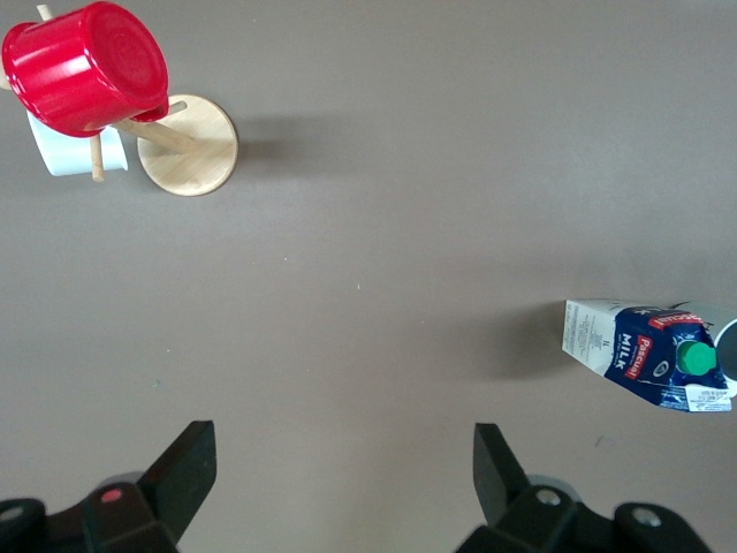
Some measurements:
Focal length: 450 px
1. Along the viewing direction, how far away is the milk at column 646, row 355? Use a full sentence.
The milk at column 646, row 355 appears at a camera distance of 43.9 centimeters.
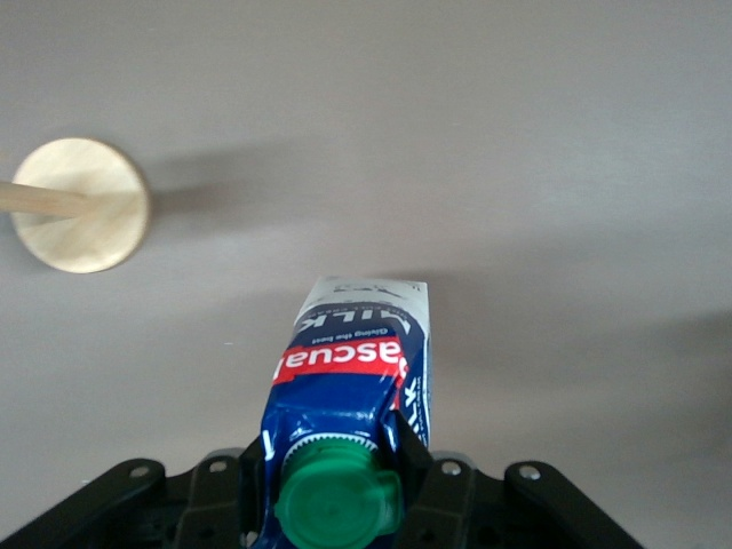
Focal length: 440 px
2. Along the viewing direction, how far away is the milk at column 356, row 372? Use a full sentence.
The milk at column 356, row 372 appears at a camera distance of 14.0 centimeters.
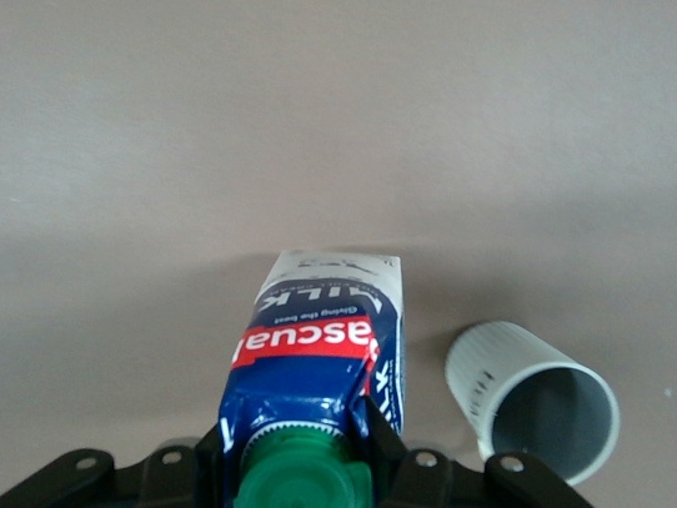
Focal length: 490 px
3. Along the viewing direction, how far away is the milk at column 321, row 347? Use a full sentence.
The milk at column 321, row 347 appears at a camera distance of 14.3 centimeters.
